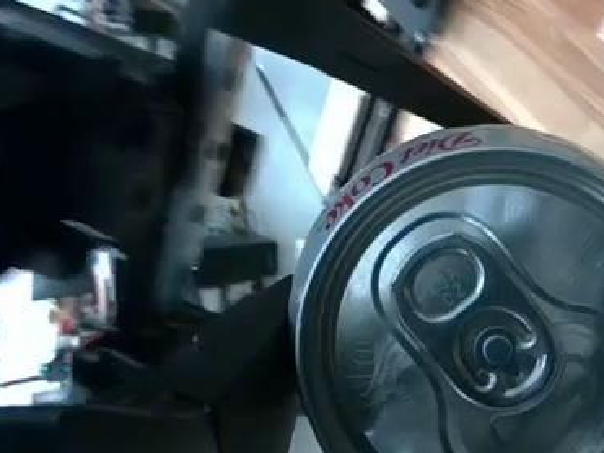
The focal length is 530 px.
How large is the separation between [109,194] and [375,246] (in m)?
0.09

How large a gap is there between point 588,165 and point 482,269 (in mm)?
20

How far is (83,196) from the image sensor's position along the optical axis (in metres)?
0.14

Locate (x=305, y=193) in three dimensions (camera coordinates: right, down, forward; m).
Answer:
(0.031, -0.206, 3.289)

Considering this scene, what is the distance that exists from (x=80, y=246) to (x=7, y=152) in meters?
0.03

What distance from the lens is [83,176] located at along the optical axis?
141 mm

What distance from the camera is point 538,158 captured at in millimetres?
67

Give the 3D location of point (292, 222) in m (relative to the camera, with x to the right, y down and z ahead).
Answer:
(-0.051, -0.028, 3.554)

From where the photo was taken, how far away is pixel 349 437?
0.08m

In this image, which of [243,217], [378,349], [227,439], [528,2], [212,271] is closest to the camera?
[227,439]

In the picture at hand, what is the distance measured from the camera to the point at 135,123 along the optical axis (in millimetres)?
141

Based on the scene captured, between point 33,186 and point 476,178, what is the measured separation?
4.41 inches

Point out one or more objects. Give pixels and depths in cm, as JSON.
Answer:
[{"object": "silver Diet Coke can", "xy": [498, 315], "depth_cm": 6.9}]

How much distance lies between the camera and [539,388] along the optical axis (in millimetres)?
68

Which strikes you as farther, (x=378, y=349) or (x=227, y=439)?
(x=378, y=349)

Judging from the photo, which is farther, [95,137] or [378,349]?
[95,137]

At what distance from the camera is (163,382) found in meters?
0.07

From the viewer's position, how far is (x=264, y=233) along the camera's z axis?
4101mm
